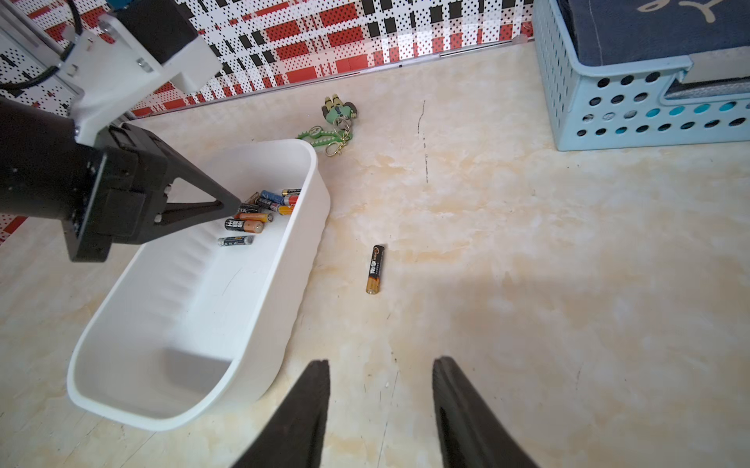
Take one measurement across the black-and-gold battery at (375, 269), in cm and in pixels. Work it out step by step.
True size ~ 4.4 cm
Endpoints: (372, 294), (378, 245)
Size in pixels = sqrt((378 - 372)**2 + (294 - 245)**2) = 49 px
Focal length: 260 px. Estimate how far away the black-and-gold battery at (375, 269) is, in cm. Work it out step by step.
Distance = focal length * true size / size in pixels = 260 * 4.4 / 49 = 23.3 cm
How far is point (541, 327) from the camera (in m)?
0.191
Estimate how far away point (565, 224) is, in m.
0.226
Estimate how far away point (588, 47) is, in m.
0.211
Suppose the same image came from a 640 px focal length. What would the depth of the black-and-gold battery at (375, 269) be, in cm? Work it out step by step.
Distance = focal length * true size / size in pixels = 640 * 4.4 / 49 = 57.5 cm
